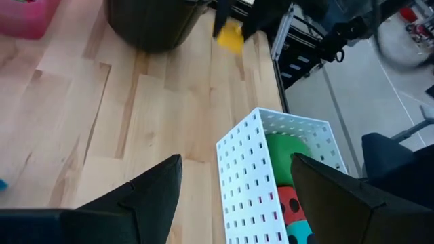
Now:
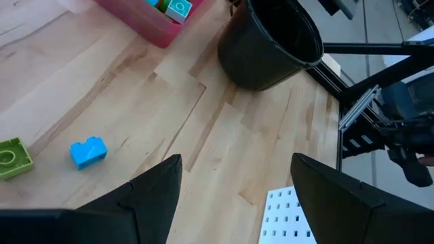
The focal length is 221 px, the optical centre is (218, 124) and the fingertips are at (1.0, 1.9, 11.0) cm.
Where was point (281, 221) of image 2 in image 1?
[232, 166]
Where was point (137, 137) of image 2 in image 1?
[43, 148]
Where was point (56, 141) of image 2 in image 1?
out of view
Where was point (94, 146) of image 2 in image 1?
out of view
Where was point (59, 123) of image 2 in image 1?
out of view
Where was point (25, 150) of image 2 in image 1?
out of view
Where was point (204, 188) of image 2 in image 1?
[145, 167]
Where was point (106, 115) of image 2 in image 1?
out of view
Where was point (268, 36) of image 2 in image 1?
out of view
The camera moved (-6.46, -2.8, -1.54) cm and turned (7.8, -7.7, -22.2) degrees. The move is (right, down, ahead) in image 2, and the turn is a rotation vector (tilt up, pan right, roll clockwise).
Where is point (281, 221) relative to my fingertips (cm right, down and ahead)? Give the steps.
Match in image 1: (232, 166)
Lens distortion: small
Corrected for the turn = (232, 166) rotated by (-7.8, 7.7, 22.2) degrees = (239, 206)
Shift in x = 239 - 281 = -42 px
Pixels from centre = 239 - 218 = 21 px
Depth = (focal length * move right - pixels from centre * move ahead) / shift = (221 * (-6.46) - 21 * (-1.54)) / (-42) = (-1427.66 - (-32.34)) / (-42) = -1395.32 / (-42) = 33.2 cm
Right of the camera ≈ 9.6 cm
Down from the camera ≈ 14.8 cm
Offset = (right, down, depth) - fingertips = (9.6, 14.8, 33.2) - (1.0, 1.9, 11.0) = (8.6, 12.9, 22.2) cm
Between the fingers? no
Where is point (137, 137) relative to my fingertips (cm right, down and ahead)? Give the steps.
Match in image 1: (43, 148)
Lens distortion: small
Corrected for the turn = (43, 148) rotated by (-7.8, 7.7, 22.2) degrees = (84, 117)
Shift in x = 84 - 137 = -53 px
Pixels from centre = 84 - 218 = -134 px
Depth = (focal length * move right - pixels from centre * move ahead) / shift = (221 * (-6.46) - (-134) * (-1.54)) / (-53) = (-1427.66 - 206.36) / (-53) = -1634.02 / (-53) = 30.8 cm
Right of the camera ≈ -11.5 cm
Down from the camera ≈ 1.9 cm
Offset = (right, down, depth) - fingertips = (-11.5, 1.9, 30.8) - (1.0, 1.9, 11.0) = (-12.5, 0.0, 19.8) cm
Between the fingers? no
